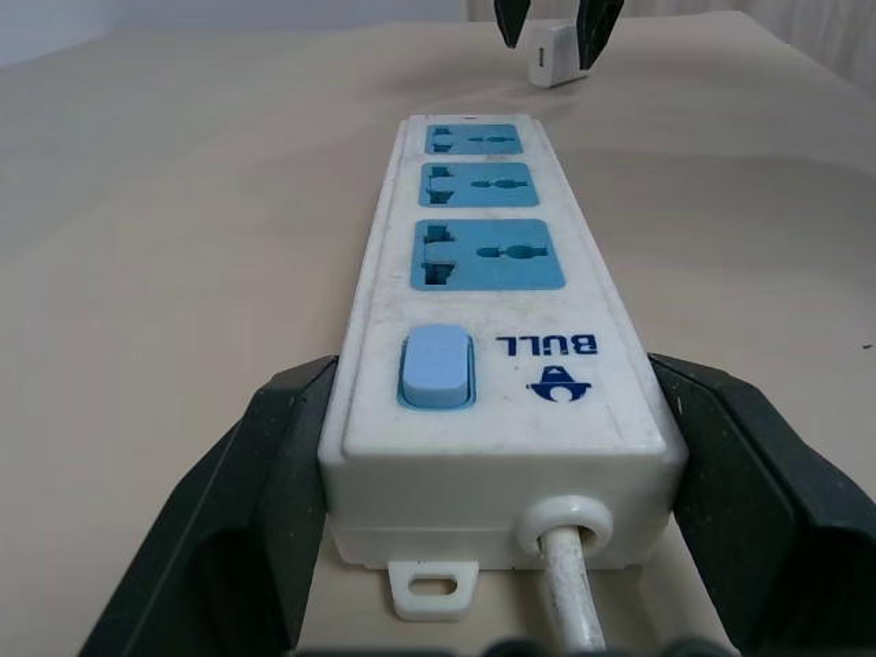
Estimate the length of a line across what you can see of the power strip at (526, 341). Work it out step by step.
Real span ≈ 5.5 cm
Edges: (340, 355), (635, 333)
Span in the image = √((635 − 340)² + (355 − 333)²) = 296 px
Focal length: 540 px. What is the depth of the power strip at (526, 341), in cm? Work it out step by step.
Depth = focal length × real span / span in the image = 540 × 5.5 / 296 = 10.0 cm
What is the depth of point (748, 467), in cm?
6.6
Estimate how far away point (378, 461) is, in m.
0.080
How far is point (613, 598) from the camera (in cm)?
9.4
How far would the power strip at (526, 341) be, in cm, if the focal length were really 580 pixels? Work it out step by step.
Depth = focal length × real span / span in the image = 580 × 5.5 / 296 = 10.8 cm
